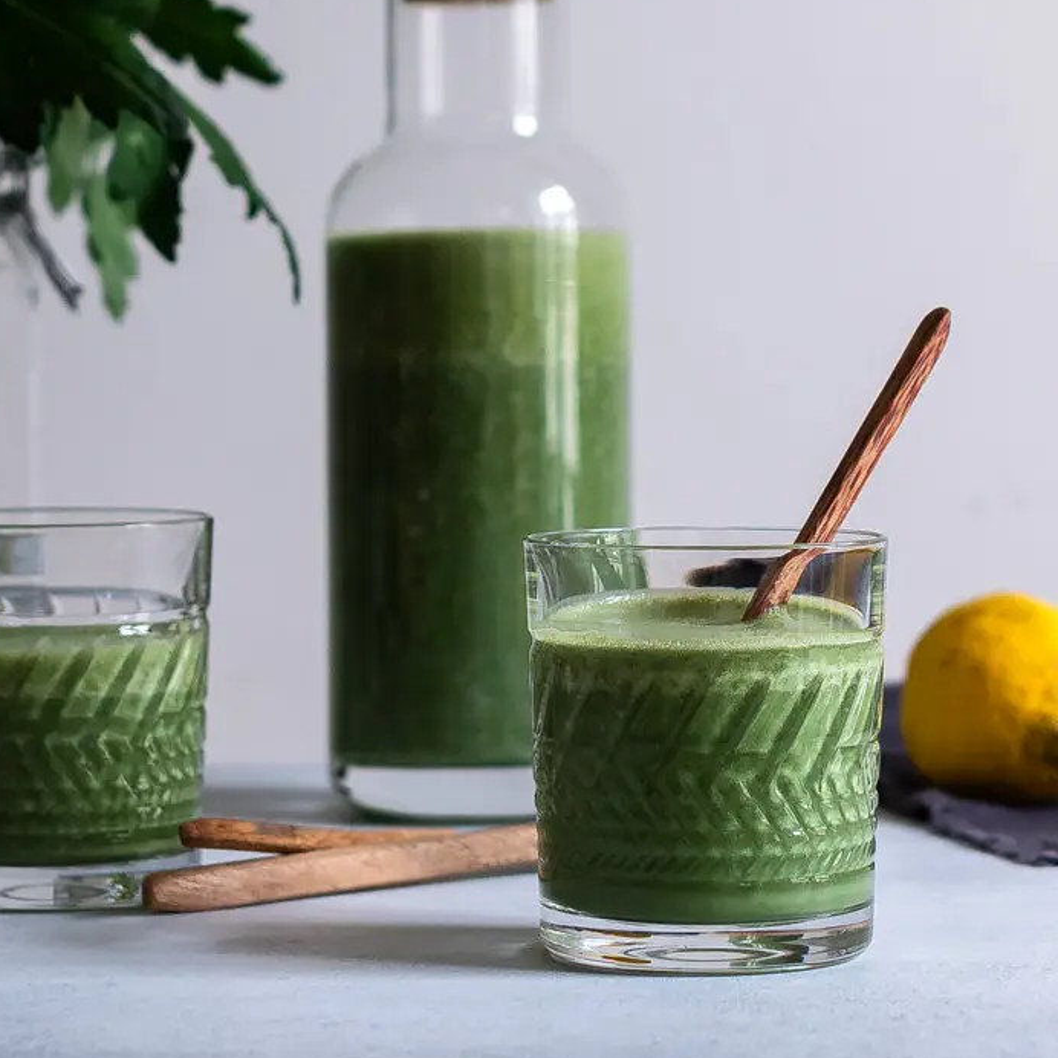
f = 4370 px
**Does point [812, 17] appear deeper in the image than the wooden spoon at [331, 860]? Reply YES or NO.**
YES

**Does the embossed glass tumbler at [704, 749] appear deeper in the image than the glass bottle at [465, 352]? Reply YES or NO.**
NO

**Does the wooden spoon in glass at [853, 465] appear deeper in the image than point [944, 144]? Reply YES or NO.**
NO

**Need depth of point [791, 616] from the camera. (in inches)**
About 38.6 inches

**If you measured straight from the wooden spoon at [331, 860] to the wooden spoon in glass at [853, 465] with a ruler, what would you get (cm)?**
About 16.8 centimeters

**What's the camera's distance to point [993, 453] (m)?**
About 1.564 meters

